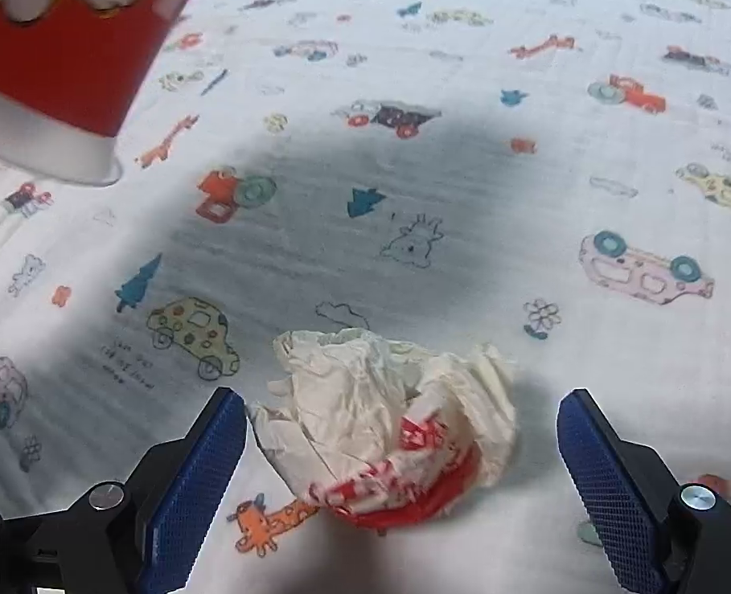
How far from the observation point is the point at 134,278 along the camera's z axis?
21.0 centimetres

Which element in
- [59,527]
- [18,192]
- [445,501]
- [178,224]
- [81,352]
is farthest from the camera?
[18,192]

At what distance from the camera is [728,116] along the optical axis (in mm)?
210

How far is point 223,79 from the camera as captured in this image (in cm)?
32.0

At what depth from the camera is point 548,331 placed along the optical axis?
158mm

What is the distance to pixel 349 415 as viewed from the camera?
115 mm

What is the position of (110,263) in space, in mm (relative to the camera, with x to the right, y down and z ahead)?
(-125, -15, 220)

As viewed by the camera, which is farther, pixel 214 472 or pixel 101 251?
pixel 101 251

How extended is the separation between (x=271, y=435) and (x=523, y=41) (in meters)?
0.29

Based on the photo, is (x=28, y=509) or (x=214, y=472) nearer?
(x=214, y=472)

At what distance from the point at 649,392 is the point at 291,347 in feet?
0.36

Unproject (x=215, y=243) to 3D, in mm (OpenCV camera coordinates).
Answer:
(-67, -23, 213)

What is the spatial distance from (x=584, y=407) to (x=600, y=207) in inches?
4.49

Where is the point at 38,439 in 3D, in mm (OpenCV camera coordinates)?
(-135, 60, 166)

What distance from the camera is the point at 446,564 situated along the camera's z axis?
0.396 ft

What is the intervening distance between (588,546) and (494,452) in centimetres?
4.2

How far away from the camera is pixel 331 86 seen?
0.918 feet

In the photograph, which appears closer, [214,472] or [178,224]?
[214,472]

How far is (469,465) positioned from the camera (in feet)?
0.39

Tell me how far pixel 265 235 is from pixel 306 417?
0.11 metres

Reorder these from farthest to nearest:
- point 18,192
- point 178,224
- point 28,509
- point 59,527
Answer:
point 18,192 → point 178,224 → point 28,509 → point 59,527

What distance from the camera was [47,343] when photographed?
19.6 cm

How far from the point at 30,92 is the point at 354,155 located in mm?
166
